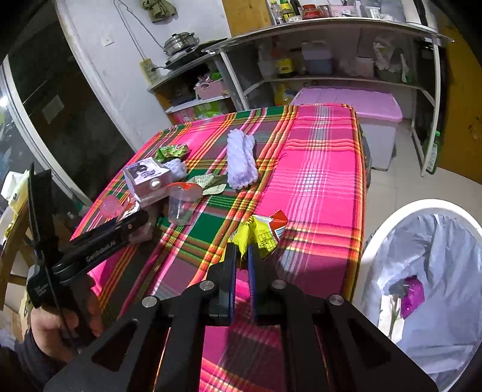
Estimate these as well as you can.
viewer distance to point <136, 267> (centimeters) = 19.9
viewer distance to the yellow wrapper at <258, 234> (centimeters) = 13.0
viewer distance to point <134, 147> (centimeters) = 127.6
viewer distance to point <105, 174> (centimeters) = 232.0
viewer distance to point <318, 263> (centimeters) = 13.2
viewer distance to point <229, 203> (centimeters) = 21.3
